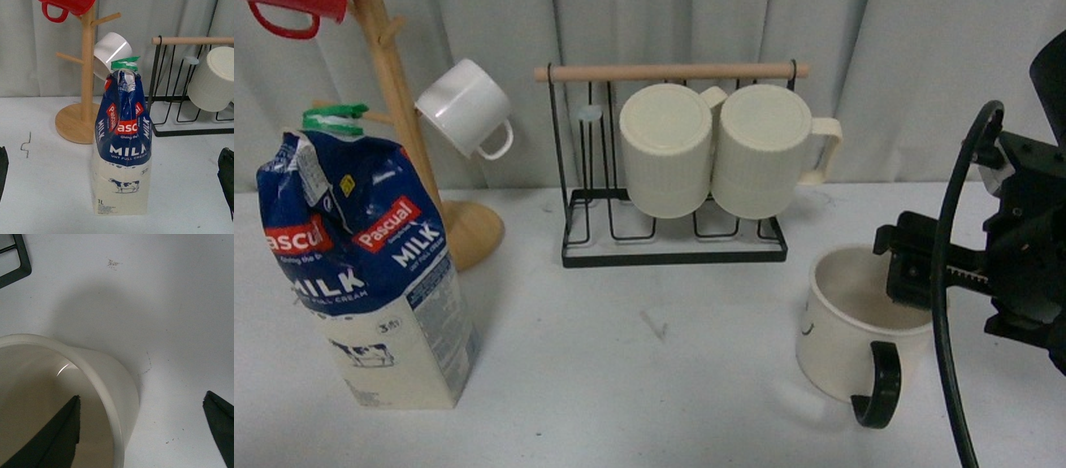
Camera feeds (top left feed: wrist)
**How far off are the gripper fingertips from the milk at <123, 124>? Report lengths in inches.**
The Euclidean distance from the gripper fingertips to the milk at <123, 124> is 6.2 inches.

